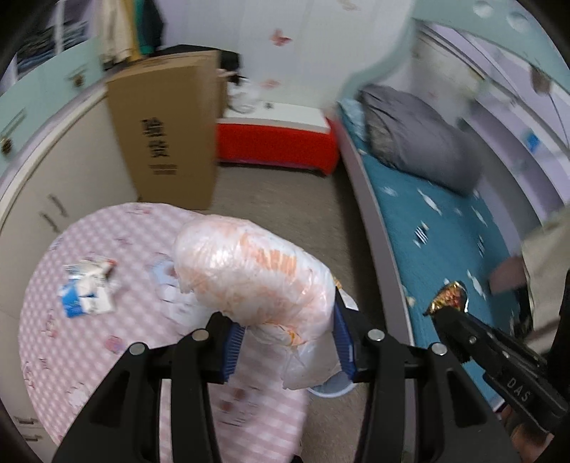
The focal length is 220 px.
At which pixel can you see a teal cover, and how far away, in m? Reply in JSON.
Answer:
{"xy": [445, 228], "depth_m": 0.888}

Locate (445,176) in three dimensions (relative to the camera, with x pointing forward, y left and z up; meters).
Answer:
(0.993, -0.917, 0.360)

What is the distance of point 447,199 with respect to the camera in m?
1.039

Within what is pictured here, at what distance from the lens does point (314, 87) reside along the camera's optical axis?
4.073ft

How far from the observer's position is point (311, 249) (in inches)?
46.94

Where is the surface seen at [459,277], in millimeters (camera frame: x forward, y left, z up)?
(735, -760, -175)

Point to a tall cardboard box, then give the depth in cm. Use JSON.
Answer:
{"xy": [167, 135], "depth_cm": 77.7}

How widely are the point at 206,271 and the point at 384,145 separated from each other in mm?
1127

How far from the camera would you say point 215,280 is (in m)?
0.079

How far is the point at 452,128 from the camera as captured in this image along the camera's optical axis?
974 millimetres

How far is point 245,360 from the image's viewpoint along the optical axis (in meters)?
0.245

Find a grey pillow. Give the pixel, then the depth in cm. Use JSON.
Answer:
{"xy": [417, 135], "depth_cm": 90.3}

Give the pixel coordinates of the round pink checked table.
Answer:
(46,335)

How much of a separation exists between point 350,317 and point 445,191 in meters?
1.416

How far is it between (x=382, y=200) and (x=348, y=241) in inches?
16.32

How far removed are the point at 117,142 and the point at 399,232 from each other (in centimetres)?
133.9

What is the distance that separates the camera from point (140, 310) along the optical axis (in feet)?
0.814

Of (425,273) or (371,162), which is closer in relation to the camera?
(425,273)

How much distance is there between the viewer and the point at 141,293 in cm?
26.1

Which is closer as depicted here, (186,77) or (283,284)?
(283,284)

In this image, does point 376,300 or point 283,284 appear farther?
point 376,300
